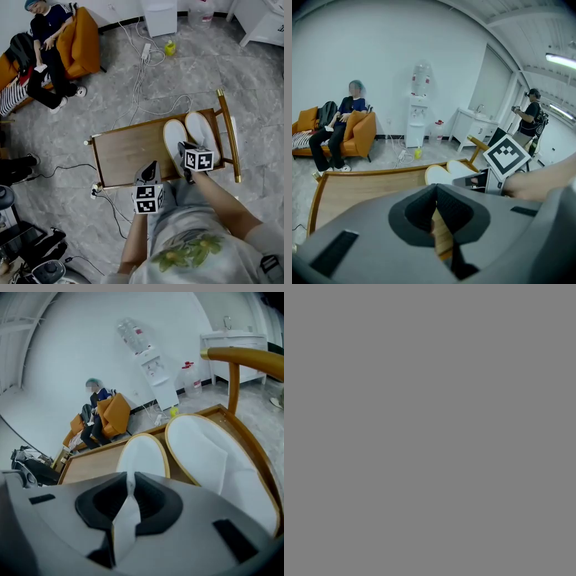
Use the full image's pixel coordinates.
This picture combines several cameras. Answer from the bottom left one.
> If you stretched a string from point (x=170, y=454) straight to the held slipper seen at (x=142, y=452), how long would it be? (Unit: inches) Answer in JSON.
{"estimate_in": 2.2}
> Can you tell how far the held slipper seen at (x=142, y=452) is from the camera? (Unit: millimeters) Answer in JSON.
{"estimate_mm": 162}
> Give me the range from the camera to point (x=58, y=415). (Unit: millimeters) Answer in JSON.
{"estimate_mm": 1608}
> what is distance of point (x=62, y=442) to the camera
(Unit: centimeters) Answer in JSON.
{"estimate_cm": 149.1}
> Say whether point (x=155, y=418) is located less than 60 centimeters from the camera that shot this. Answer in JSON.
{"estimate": false}
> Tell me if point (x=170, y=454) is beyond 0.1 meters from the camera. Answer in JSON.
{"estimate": true}
